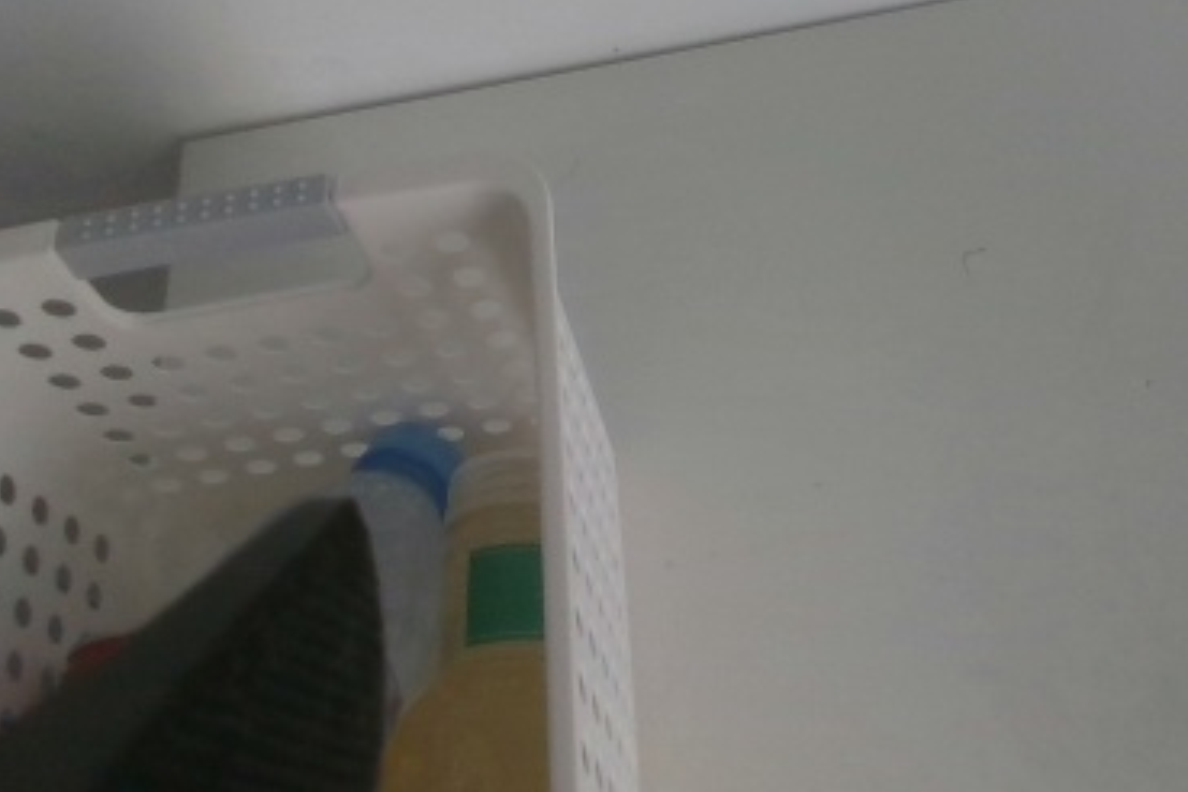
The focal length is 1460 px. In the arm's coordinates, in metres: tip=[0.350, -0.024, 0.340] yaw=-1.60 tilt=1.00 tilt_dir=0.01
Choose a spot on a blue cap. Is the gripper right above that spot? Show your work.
Blue cap: pixel (410, 468)
Where the gripper would land: below the picture
Offset right in the picture ~ -0.147 m
Offset up in the picture ~ 0.166 m
Picture right, in the arm's axes = (cos(yaw), sin(yaw)) = (cos(-1.60), sin(-1.60)) = (-0.029, -1.000)
Picture up, in the arm's axes = (-sin(yaw), cos(yaw)) = (1.000, -0.029)
Move = offset right * picture right + offset up * picture up = -0.147 * (-0.029, -1.000) + 0.166 * (1.000, -0.029) = (0.170, 0.142) m
Goal = tip + move = (0.350, -0.024) + (0.170, 0.142) = (0.520, 0.118) m
Distance to move = sqrt(0.170**2 + 0.142**2) = 0.222 m
Lined up (within 0.02 m)? 0.222 >= 0.02, so no
